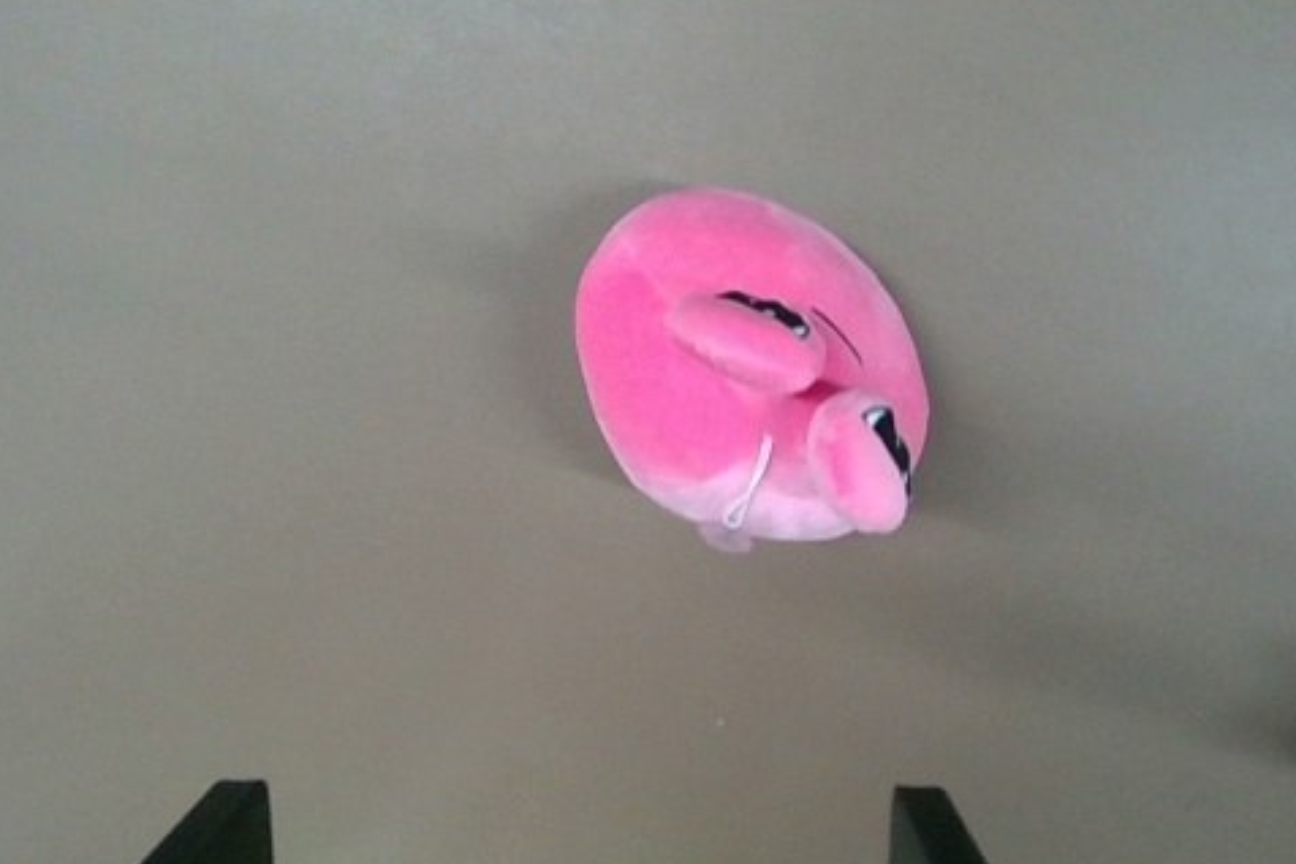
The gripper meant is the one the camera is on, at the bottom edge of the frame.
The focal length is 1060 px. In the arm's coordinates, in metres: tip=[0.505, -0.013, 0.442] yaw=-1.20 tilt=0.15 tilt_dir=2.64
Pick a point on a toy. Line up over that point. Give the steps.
Toy: at (753, 373)
Going straight down, the gripper lands at: (702, 472)
Gap right in the image ≈ 0.023 m
Gap up in the image ≈ 0.049 m
Image right, in the arm's axes = (cos(yaw), sin(yaw)) = (cos(-1.20), sin(-1.20)) = (0.362, -0.932)
Image up, in the arm's axes = (-sin(yaw), cos(yaw)) = (0.932, 0.362)
Move = gap right × image right + gap up × image up = 0.023 × (0.362, -0.932) + 0.049 × (0.932, 0.362) = (0.054, -0.004) m
Target = tip + move = (0.505, -0.013) + (0.054, -0.004) = (0.559, -0.017) m
Length of the move = √(0.054² + (-0.004)²) = 0.054 m
Lined up to begin with (within 0.02 m)? 0.054 ≥ 0.02, so no
